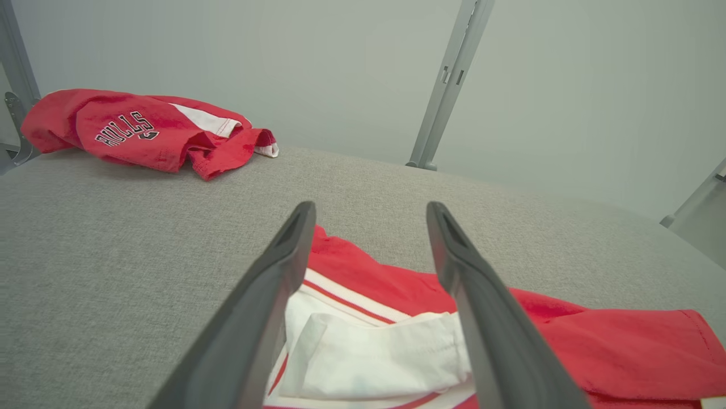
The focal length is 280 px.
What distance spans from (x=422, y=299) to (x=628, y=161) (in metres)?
0.91

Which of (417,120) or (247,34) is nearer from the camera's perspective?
(247,34)

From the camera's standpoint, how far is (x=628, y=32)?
1.903 feet

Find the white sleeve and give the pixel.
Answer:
(374,358)

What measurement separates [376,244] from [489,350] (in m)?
0.22

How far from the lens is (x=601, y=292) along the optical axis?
30.7 cm

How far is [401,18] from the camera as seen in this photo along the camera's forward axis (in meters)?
0.54

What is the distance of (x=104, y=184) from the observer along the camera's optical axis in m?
0.27

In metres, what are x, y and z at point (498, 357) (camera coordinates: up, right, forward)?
(-0.035, 0.030, 0.060)

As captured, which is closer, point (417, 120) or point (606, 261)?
point (606, 261)

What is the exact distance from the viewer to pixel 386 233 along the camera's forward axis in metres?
0.30

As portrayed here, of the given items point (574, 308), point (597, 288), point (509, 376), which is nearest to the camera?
point (509, 376)

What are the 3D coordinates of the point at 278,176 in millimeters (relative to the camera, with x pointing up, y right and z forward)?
(27, -104, 344)

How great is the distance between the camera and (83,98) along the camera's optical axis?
0.919 ft

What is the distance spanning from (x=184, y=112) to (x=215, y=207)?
0.17 metres

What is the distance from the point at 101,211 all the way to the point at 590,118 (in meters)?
0.95

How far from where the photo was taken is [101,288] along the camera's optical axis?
0.19 meters

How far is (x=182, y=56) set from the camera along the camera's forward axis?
554mm
